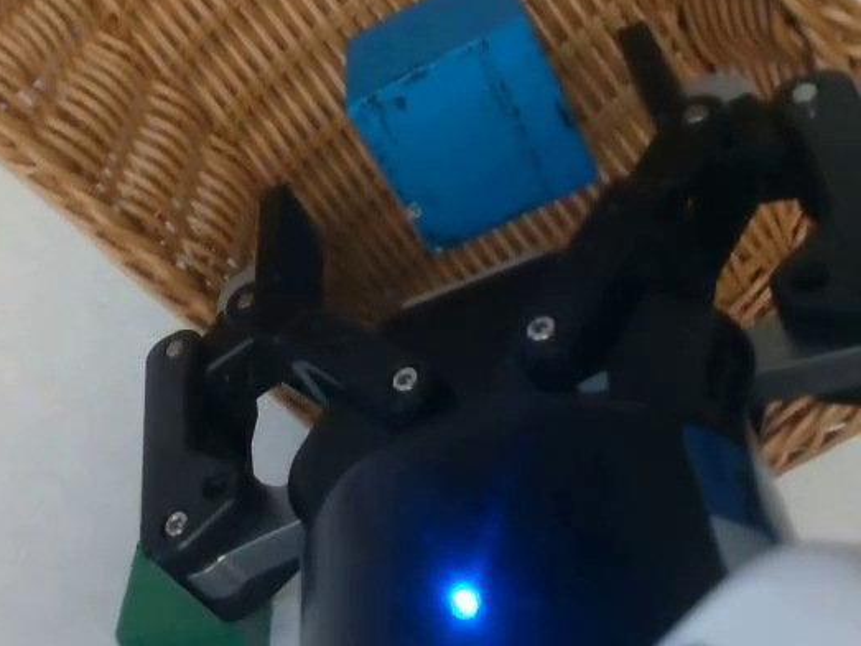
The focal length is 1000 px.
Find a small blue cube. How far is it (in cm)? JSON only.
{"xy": [456, 101], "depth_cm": 24.7}
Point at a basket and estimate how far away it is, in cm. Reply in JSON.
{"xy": [127, 23], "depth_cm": 29.4}
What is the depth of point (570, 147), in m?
0.25
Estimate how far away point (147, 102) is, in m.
0.29
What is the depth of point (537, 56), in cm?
23.9
